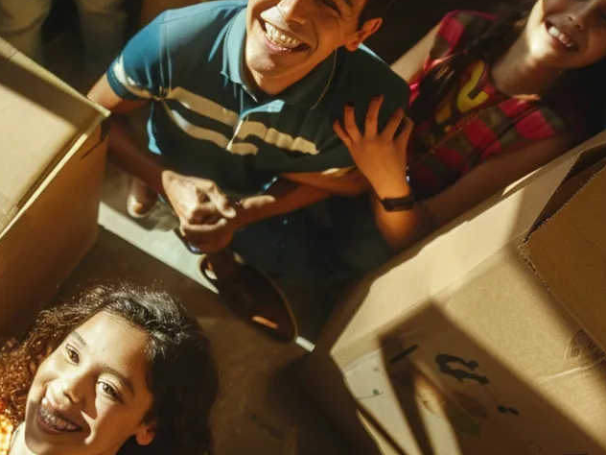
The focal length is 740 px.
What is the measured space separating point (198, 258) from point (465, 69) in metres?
0.87

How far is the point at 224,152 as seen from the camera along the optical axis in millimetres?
1642

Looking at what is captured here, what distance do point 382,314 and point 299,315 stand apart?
0.77 m

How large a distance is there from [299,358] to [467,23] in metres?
0.94

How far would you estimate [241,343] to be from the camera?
6.75 feet

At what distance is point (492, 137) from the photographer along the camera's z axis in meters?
1.61

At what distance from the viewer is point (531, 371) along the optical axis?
118 cm

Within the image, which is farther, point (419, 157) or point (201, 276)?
point (201, 276)

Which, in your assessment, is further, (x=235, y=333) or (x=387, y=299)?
(x=235, y=333)

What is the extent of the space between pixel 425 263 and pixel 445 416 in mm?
289

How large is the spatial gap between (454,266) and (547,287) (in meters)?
0.20

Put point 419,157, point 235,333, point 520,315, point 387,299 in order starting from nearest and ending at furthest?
point 520,315
point 387,299
point 419,157
point 235,333

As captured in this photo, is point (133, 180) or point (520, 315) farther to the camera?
point (133, 180)

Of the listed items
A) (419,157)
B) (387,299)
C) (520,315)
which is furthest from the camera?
(419,157)

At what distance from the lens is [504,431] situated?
135 cm

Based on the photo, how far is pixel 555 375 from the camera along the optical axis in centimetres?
116

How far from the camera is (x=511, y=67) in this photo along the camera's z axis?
5.07 feet

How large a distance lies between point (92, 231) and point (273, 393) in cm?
65

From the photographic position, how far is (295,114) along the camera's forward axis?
1.44 meters

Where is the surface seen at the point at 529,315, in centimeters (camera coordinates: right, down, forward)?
(29, 12, 112)

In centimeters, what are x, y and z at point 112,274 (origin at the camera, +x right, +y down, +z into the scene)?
(-53, 13, 202)

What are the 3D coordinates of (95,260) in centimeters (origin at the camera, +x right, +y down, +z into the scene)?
(-58, 9, 201)

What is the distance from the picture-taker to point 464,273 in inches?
45.9
